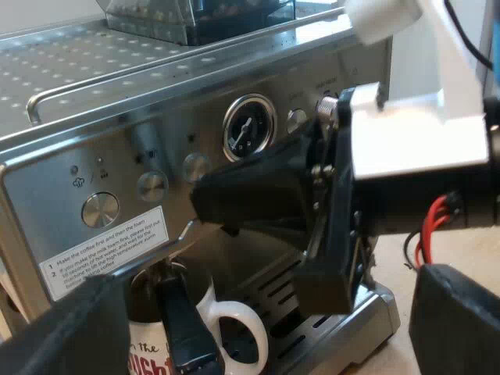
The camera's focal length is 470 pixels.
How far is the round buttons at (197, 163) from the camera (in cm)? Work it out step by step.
Real size ≈ 1.7 cm
Endpoints: (184, 174), (206, 157)
Size in pixels = √((206 − 184)² + (174 − 157)²) = 28 px
Distance from the camera = focal length × real size ÷ size in pixels = 470 × 1.7 ÷ 28 = 28.5 cm
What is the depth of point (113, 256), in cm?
25.7
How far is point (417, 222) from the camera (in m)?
0.205
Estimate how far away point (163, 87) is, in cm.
24.6
